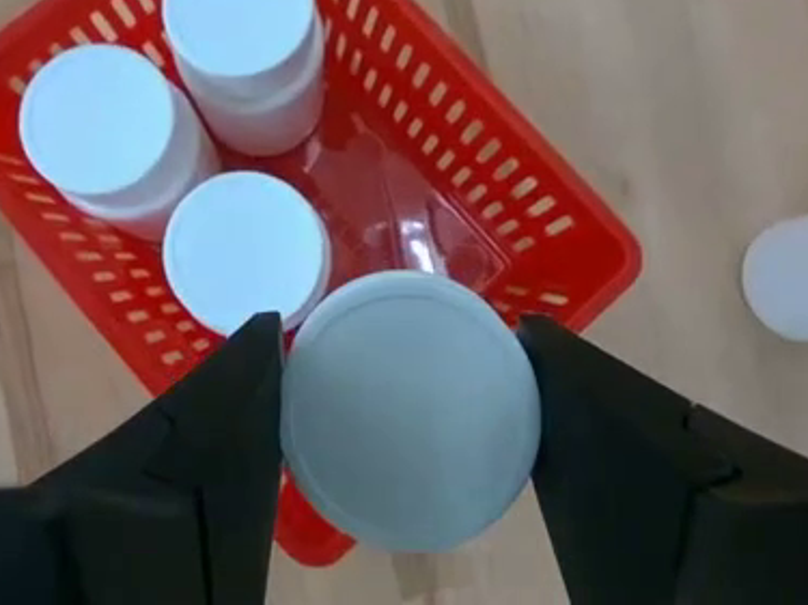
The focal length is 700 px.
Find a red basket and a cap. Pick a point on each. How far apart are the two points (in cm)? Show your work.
Red basket: at (412, 100), depth ≈ 20.4 cm
Cap: at (408, 380), depth ≈ 9.2 cm
Offset across the image ≈ 5.8 cm
Depth offset = 20.4 - 9.2 = 11.2 cm
Straight-line distance = sqrt(offset across the image^2 + depth offset^2) = sqrt(5.8^2 + 11.2^2) = 12.6 cm
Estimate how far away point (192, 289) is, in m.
0.15
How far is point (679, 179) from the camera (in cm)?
23.4
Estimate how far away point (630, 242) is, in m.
0.17
